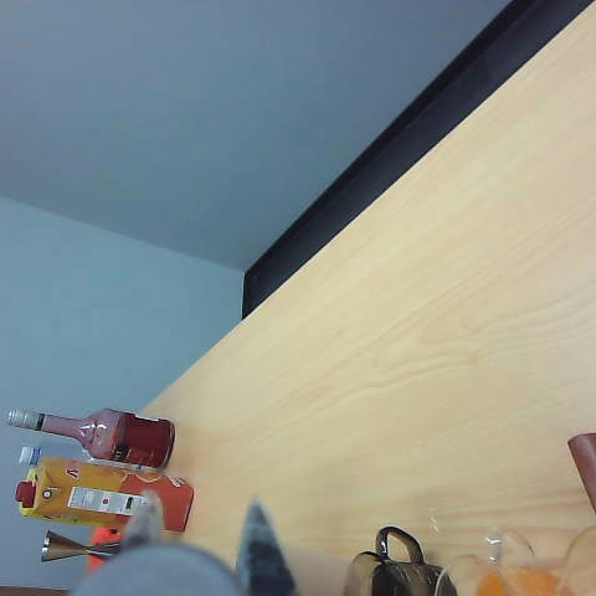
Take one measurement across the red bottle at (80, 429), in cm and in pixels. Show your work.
Real span ≈ 28.3 cm
Edges: (7, 418), (171, 444)
Apparent span = sqrt((171 - 7)^2 + (444 - 418)^2) = 166 px
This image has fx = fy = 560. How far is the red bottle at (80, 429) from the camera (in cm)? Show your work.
Depth = focal length * real span / apparent span = 560 * 28.3 / 166 = 95.5 cm
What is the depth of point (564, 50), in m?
0.440
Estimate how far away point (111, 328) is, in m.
2.391
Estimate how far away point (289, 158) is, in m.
2.133
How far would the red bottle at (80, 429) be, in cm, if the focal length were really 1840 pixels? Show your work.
Depth = focal length * real span / apparent span = 1840 * 28.3 / 166 = 313.7 cm
